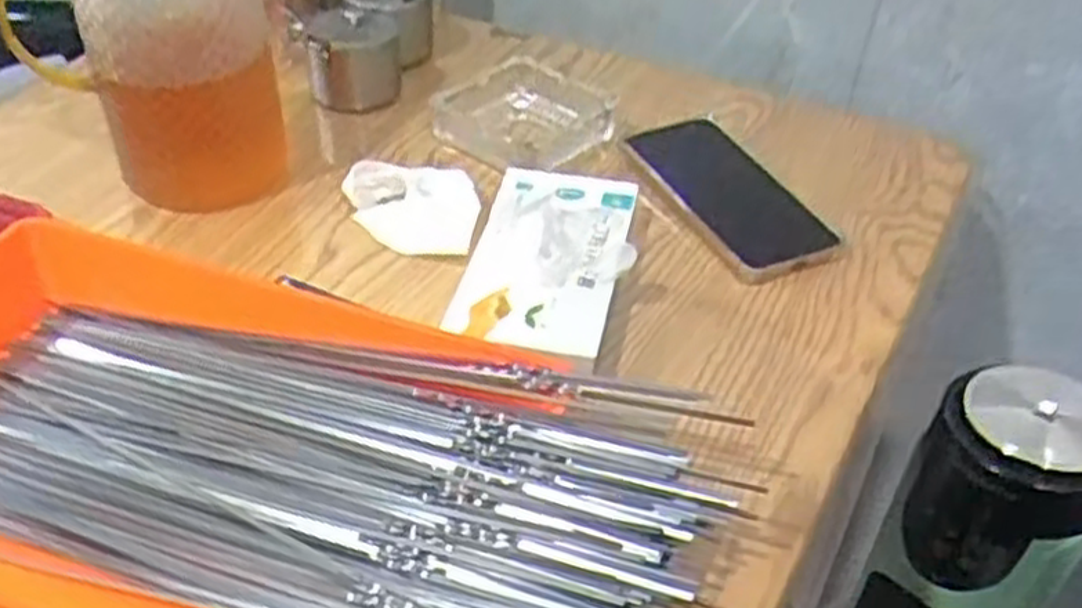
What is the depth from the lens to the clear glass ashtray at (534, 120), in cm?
70.8
